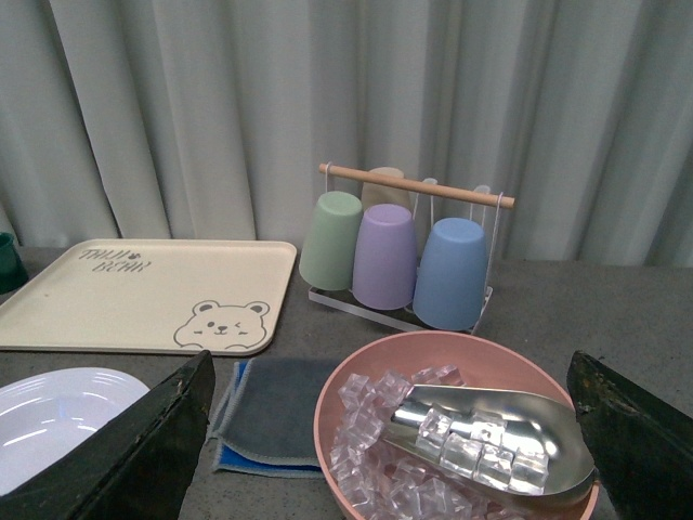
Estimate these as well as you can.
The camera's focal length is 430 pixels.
Prompt: Which is the far one, the spot at [570, 256] or the spot at [193, 124]?
Response: the spot at [570, 256]

Prompt: what depth is the spot at [240, 328] at
Say it as you would aloud.
Response: twenty-two inches

Prompt: Am I right that the spot at [641, 308] is closer to the camera than the spot at [676, 468], or not? Return a boolean.
Response: false

Prompt: Which is closer to the camera if you compare the spot at [649, 295] and the spot at [384, 423]?
Response: the spot at [384, 423]

